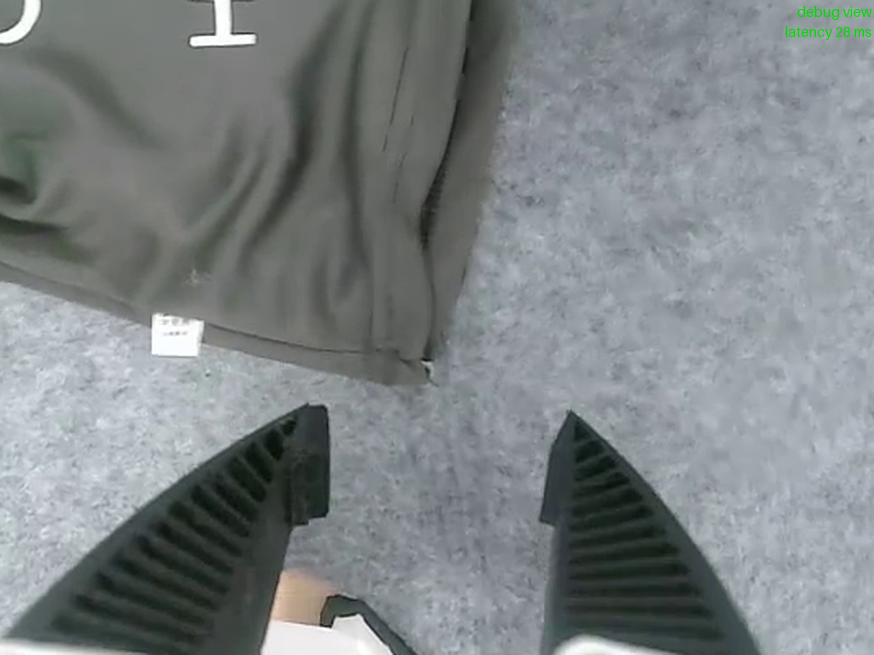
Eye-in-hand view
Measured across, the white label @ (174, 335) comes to 17 millimeters.
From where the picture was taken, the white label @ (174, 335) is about 244 millimeters away.
